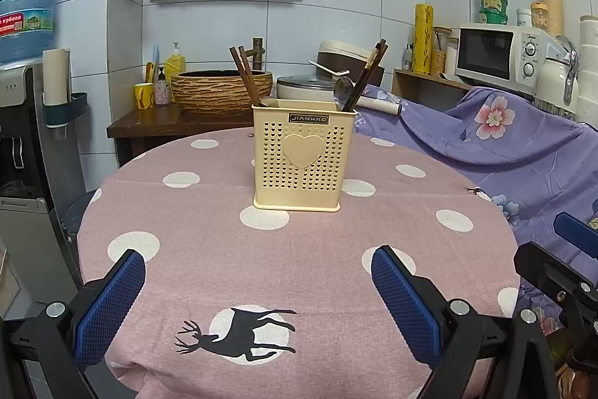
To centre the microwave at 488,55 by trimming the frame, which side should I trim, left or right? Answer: left
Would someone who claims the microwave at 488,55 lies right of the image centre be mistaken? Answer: no
